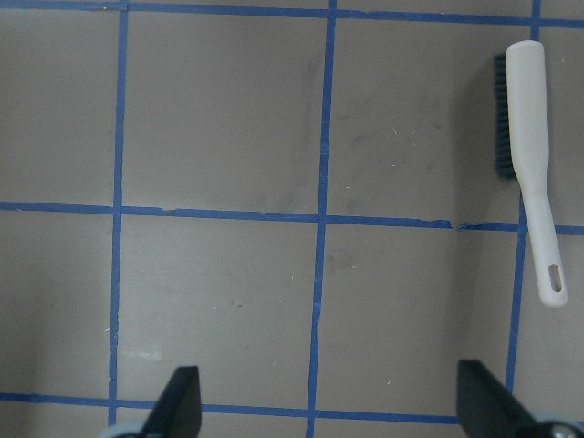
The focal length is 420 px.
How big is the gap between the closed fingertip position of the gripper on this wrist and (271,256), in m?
0.348

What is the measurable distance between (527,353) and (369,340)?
192mm

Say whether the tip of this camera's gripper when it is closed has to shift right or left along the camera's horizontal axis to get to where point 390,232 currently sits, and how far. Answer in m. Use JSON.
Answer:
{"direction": "right", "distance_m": 0.102}

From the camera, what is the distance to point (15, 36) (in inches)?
19.41

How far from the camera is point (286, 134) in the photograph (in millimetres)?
497

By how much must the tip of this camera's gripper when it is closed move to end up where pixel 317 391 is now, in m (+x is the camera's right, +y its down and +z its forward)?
(0.017, 0.151, 0.354)

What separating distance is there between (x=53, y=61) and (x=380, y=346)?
0.513m

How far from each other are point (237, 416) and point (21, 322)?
28.9cm

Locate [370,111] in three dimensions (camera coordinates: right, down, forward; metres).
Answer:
(0.089, -0.127, 0.493)

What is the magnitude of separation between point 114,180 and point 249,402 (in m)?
0.314

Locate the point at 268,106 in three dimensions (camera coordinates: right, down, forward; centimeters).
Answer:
(-2.9, -13.3, 49.5)

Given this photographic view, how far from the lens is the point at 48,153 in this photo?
19.75 inches

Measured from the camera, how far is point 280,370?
1.686 ft

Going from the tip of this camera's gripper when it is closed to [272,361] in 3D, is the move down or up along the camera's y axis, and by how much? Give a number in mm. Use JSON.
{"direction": "down", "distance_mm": 114}

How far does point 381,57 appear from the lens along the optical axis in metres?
0.489

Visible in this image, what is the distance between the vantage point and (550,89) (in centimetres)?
48.7

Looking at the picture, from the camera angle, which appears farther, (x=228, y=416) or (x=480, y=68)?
(x=228, y=416)

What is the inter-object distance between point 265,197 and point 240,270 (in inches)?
3.63

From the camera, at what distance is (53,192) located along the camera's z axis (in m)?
0.505

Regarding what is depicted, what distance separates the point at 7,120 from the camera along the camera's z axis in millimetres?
500

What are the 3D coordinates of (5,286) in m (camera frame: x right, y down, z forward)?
(-0.350, 0.080, 0.513)

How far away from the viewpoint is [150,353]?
515 millimetres
